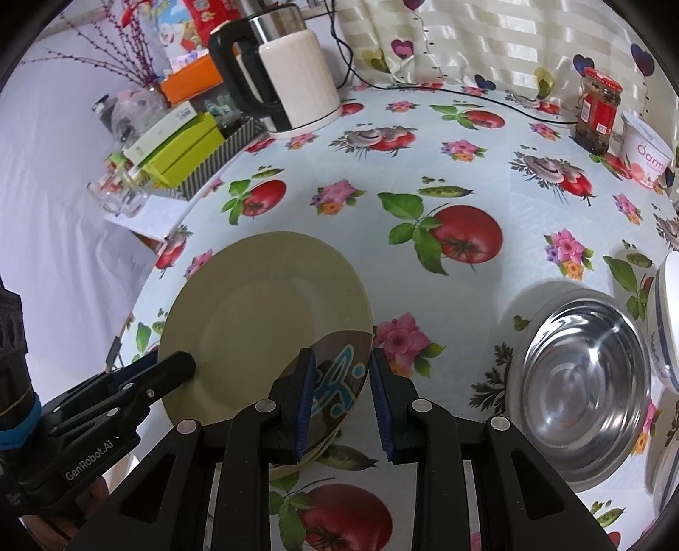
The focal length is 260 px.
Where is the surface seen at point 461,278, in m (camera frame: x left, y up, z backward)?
(-0.095, 0.008, -0.187)

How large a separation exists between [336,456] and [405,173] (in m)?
0.276

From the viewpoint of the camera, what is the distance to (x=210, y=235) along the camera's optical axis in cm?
30.9

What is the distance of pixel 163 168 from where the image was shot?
13.87 inches

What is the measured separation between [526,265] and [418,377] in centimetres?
12.9

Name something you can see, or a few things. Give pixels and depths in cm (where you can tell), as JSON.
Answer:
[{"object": "steel bowl", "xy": [582, 382]}, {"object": "kettle", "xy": [293, 85], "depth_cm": 30.3}]

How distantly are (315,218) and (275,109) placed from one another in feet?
0.730

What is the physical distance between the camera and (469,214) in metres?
0.213

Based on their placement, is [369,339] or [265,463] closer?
[265,463]

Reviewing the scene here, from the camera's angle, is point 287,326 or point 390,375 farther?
point 287,326

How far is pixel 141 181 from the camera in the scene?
1.674ft

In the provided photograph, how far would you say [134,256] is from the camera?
840 millimetres

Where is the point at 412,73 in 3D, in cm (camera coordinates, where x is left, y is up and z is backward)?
(-15.0, 43.7, -38.2)

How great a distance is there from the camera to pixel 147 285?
1.013 ft

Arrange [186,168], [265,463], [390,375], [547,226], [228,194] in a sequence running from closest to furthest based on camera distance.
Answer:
[265,463], [390,375], [547,226], [228,194], [186,168]

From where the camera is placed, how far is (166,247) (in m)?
0.328

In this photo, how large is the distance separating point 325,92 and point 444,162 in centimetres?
23.8

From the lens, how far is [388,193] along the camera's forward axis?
0.253 metres
